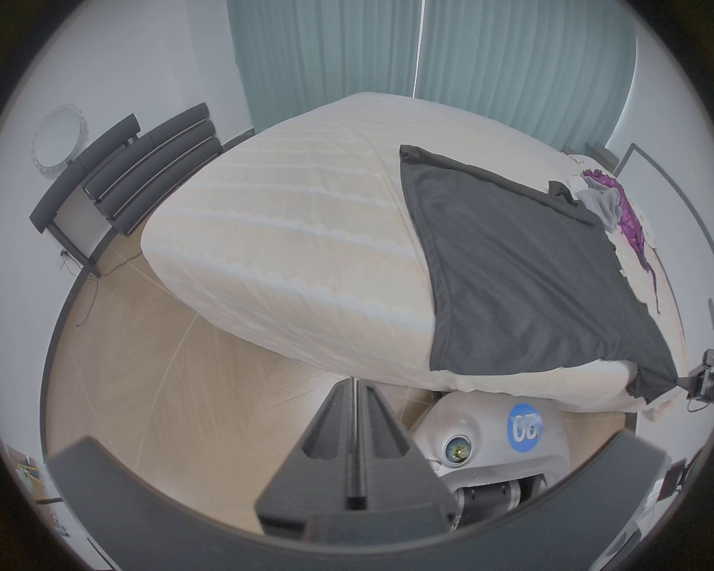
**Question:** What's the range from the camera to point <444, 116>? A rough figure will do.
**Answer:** Roughly 61 centimetres.

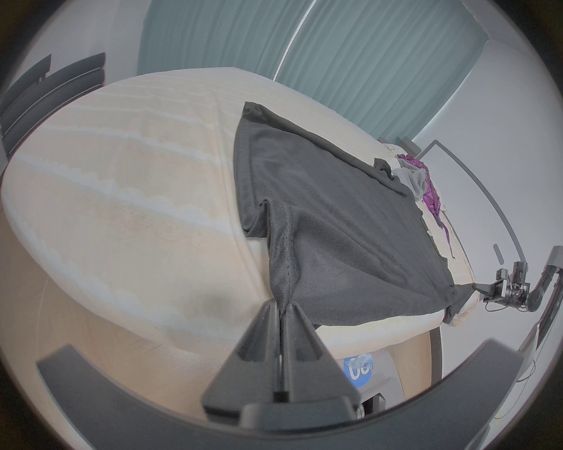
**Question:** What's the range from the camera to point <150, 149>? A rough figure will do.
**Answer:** Roughly 12 centimetres.

